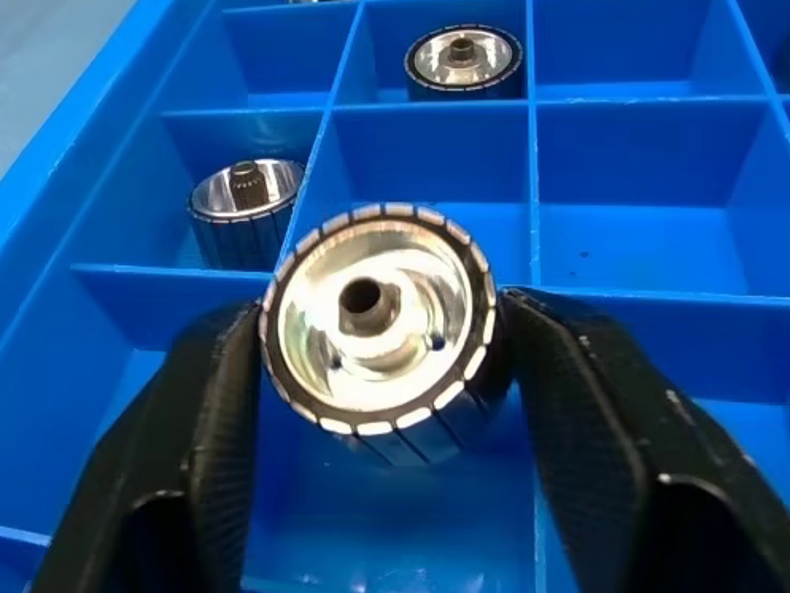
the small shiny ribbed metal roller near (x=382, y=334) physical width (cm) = 4.2
